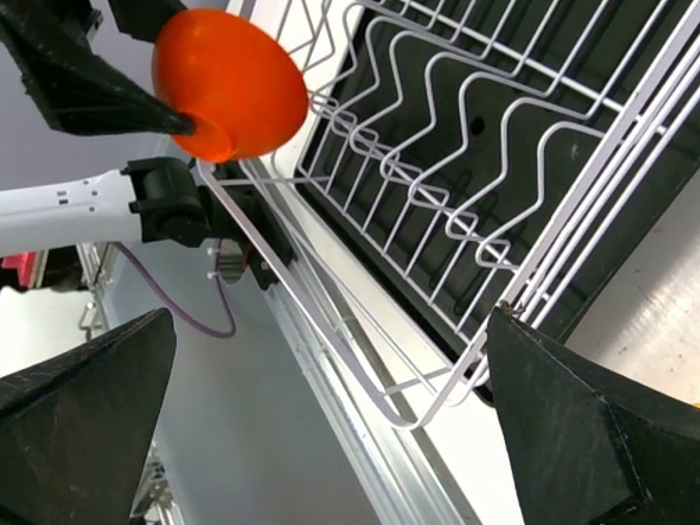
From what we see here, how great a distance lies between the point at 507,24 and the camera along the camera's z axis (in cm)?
34.6

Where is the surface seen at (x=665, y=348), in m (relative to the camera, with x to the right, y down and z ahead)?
(0.191, 0.052, 0.330)

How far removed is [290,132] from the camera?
0.37 meters

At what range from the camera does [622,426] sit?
2.95 inches

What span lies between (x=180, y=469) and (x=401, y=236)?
0.60 m

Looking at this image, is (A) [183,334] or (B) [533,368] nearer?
(B) [533,368]

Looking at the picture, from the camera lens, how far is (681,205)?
0.32 meters

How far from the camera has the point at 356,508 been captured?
1.752 ft

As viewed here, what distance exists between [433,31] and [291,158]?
249 millimetres

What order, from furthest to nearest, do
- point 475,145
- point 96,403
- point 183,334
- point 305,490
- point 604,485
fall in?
point 183,334
point 305,490
point 475,145
point 96,403
point 604,485

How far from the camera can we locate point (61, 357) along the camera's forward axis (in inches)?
4.17

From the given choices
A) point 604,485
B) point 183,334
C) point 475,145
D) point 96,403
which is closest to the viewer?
point 604,485

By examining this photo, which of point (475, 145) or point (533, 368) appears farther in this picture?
point (475, 145)

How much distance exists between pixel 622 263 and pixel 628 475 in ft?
0.91

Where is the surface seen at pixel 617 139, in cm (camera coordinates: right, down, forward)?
(10.5, -4.8, 21.3)

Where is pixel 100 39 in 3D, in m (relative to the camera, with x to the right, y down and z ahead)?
(-0.334, -0.299, 0.722)

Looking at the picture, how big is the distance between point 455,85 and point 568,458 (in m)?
0.37

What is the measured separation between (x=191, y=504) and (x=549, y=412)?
82.2cm

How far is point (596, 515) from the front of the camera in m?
0.08

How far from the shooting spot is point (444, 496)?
455mm

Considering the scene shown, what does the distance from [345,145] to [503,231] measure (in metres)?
0.16

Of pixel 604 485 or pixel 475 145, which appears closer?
pixel 604 485

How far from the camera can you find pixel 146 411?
130 mm
